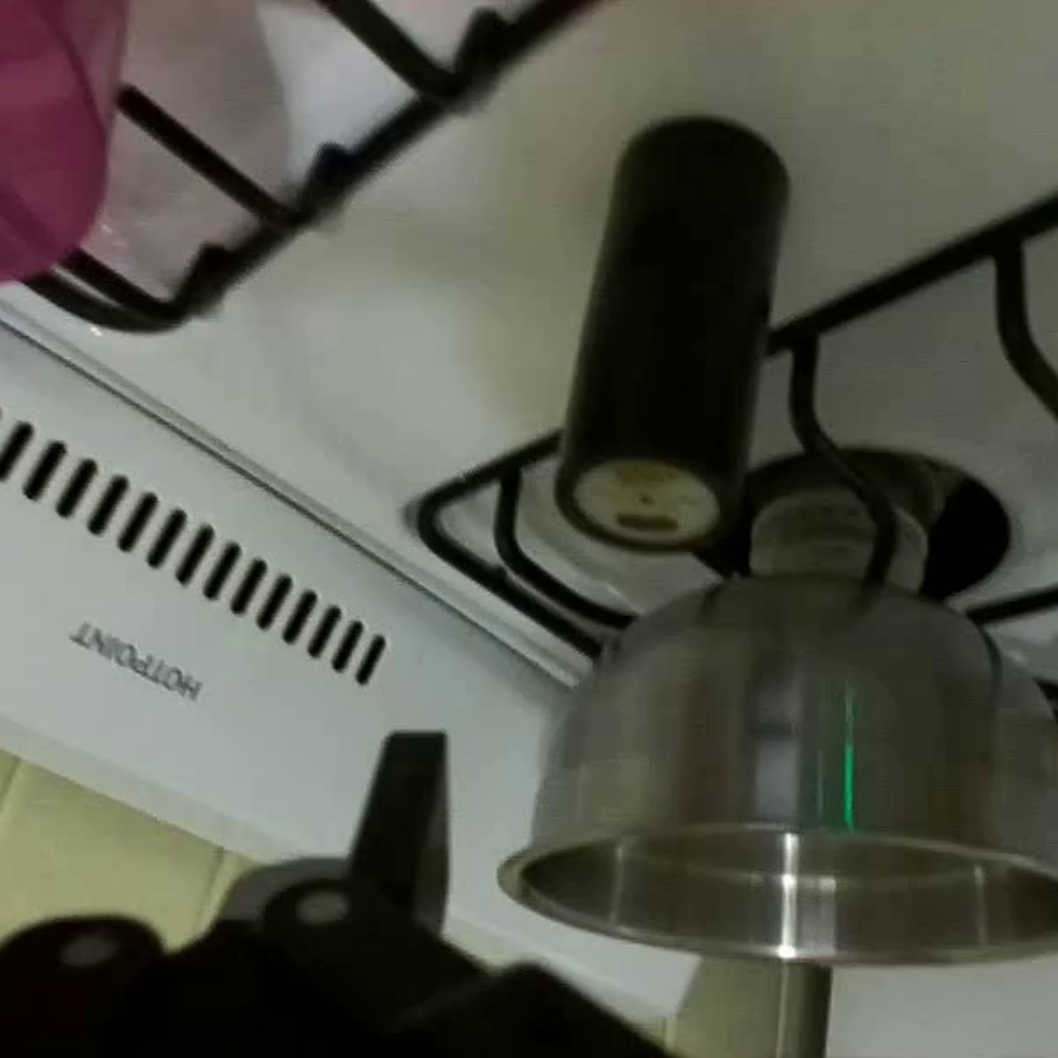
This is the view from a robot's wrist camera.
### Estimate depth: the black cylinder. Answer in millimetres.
approx. 269 millimetres

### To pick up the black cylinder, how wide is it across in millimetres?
approx. 37 millimetres

